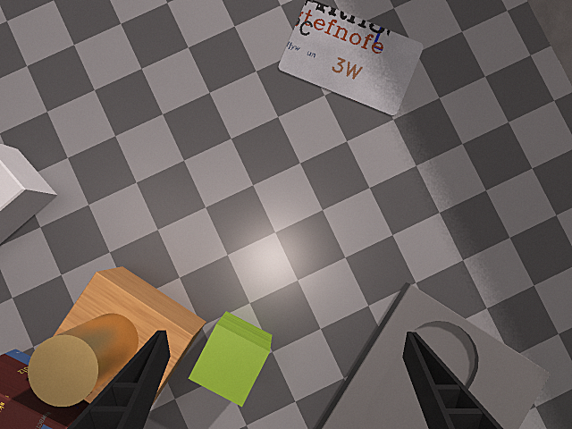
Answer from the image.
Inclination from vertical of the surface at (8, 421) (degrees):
90°
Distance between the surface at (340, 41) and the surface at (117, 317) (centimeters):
22.1 cm
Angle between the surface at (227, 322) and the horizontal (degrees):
90°
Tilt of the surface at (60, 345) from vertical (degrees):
90°
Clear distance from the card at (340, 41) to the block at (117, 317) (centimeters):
16.7 cm
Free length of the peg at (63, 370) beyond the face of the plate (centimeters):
4.4 cm
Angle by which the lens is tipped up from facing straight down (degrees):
3°
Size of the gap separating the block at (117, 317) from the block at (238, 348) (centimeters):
0.8 cm
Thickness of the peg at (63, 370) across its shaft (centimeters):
3.1 cm
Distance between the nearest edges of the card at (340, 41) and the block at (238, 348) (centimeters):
16.2 cm
